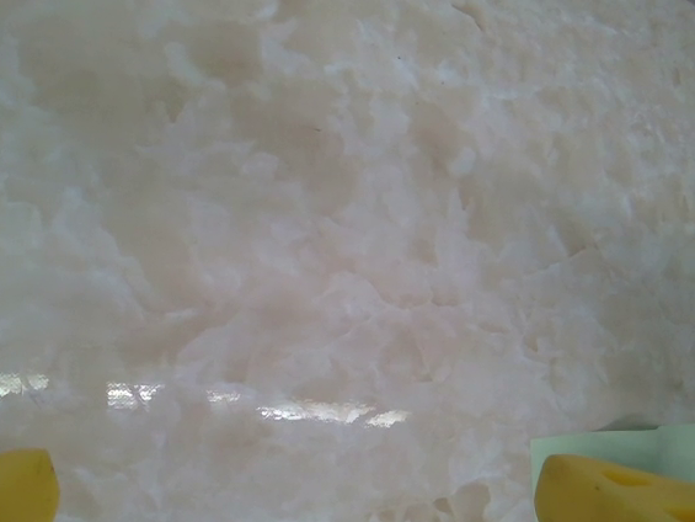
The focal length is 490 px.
Compared with the jaws, the paper at pixel 623,449 is off to the right.
